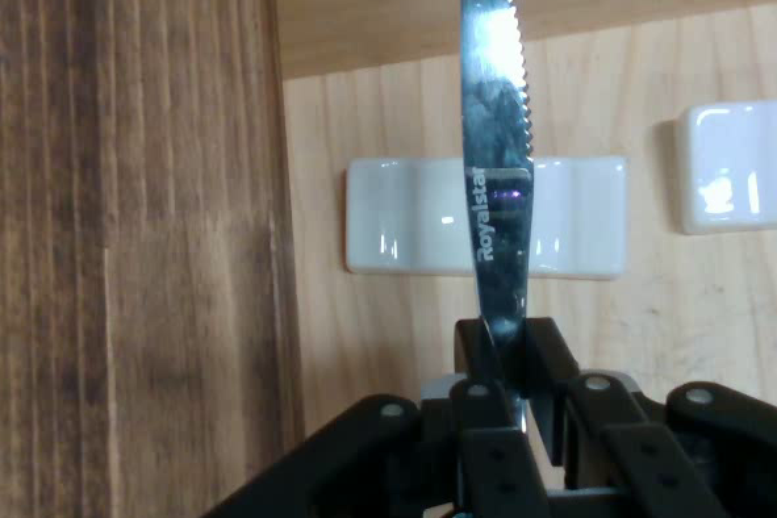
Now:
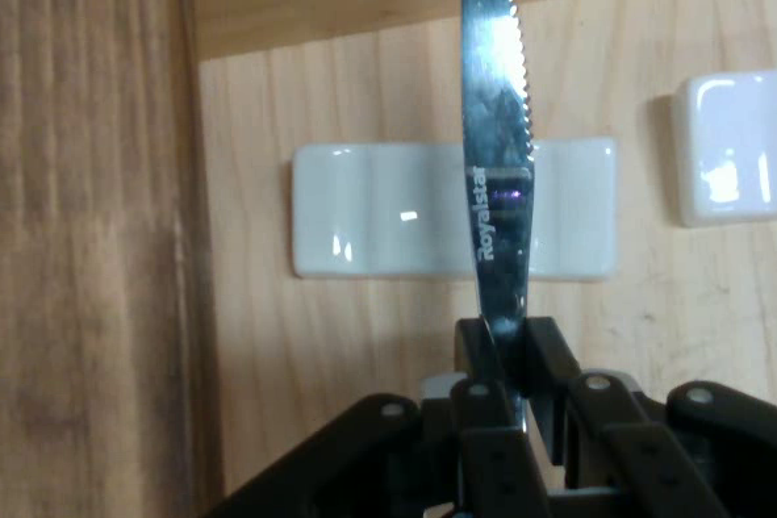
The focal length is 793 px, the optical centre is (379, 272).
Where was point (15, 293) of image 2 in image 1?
[140, 275]
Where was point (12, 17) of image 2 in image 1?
[137, 53]
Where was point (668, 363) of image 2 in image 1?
[670, 351]
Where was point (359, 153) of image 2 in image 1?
[404, 165]
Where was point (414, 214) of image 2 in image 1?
[451, 219]
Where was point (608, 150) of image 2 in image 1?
[619, 167]
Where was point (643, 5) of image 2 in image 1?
[651, 43]
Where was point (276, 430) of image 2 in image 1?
[328, 405]
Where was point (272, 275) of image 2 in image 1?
[325, 271]
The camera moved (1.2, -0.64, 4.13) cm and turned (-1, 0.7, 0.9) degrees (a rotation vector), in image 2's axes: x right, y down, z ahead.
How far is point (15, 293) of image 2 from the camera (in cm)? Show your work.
Same point in image 1: (140, 275)
Lens distortion: small
With the camera's turn undone = (140, 275) rotated by (1, -0.7, -0.9) degrees = (129, 265)
Shift in x = 129 − 15 = 114 px
Pixels from centre = 129 − 379 = -250 px
Depth = (focal length × move right − pixels from centre × move ahead) ÷ shift = (793 × 1.2 − (-250) × 4.13) ÷ 114 = (951.6 − (-1032.5)) ÷ 114 = 1984.1 ÷ 114 = 17.4 cm
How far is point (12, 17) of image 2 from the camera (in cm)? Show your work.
Same point in image 1: (137, 53)
Lens distortion: small
With the camera's turn undone = (137, 53) rotated by (1, -0.7, -0.9) degrees = (122, 41)
Shift in x = 122 − 12 = 110 px
Pixels from centre = 122 − 379 = -257 px
Depth = (focal length × move right − pixels from centre × move ahead) ÷ shift = (793 × 1.2 − (-257) × 4.13) ÷ 110 = (951.6 − (-1061.41)) ÷ 110 = 2013.01 ÷ 110 = 18.3 cm
